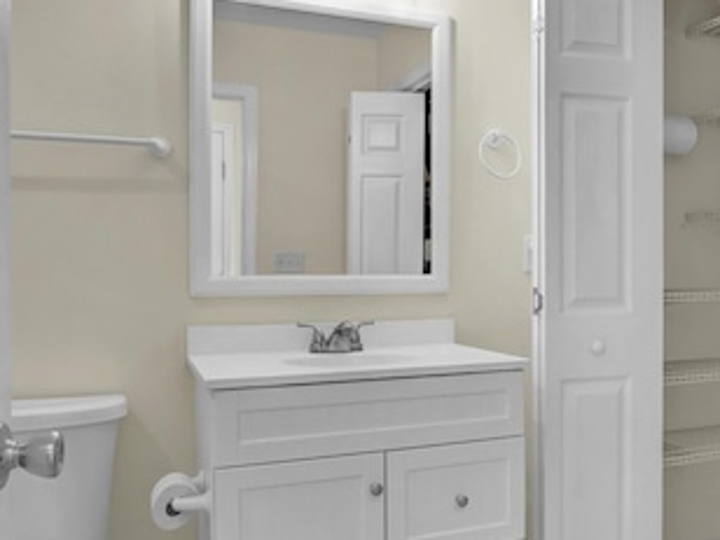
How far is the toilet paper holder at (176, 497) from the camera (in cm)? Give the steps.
Opposite edges: (149, 501), (211, 501)
Physical size ≈ 15.0 cm
Size in the image = 211 - 149 = 62 px
Focal length ≈ 720 px
Distance = focal length · physical size / size in the image = 720 · 15.0 / 62 = 174.2 cm
